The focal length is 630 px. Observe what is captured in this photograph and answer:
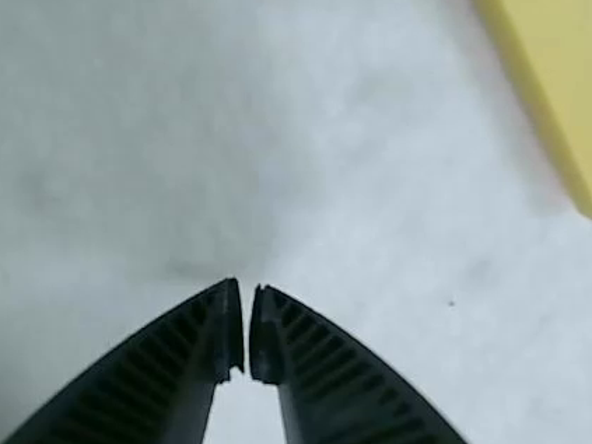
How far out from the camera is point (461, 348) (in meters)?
0.146

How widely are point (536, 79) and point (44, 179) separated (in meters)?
0.096

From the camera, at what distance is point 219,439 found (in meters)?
0.149

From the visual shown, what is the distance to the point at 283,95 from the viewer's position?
0.122 metres

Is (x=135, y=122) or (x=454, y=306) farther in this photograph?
(x=454, y=306)

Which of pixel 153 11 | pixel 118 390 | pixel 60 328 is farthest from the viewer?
pixel 60 328

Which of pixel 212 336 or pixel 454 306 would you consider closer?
pixel 212 336

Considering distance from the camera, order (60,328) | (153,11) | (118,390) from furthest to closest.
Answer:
(60,328)
(153,11)
(118,390)

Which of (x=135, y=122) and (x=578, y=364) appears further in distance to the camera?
(x=578, y=364)

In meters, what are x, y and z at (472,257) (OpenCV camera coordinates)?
(0.038, 0.008, 0.138)

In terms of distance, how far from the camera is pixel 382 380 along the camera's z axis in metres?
0.098

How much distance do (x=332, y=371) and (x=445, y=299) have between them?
0.163 ft

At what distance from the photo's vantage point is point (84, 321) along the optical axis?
0.135 m

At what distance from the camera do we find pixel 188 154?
0.408 feet

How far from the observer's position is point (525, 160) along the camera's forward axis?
0.431 ft

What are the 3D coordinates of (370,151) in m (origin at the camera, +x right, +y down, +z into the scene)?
(0.015, -0.014, 0.127)

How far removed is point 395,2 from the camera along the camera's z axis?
117 millimetres

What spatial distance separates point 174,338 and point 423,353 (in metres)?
0.064

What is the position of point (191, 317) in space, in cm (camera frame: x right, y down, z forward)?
(-1.9, 1.7, 11.2)

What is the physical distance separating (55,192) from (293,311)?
0.176 feet

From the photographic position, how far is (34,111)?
0.119 m

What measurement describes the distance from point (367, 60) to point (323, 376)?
0.060 metres
